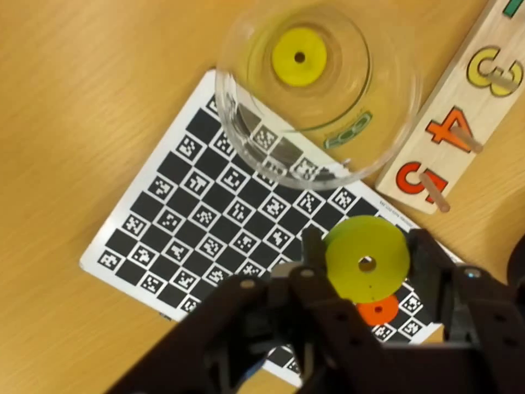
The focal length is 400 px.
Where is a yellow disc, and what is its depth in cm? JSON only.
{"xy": [300, 53], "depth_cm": 27.4}
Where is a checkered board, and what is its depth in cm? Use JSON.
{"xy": [205, 223], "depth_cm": 32.4}
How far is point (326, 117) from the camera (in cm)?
30.0
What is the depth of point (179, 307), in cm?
35.5
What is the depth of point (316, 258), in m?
0.139
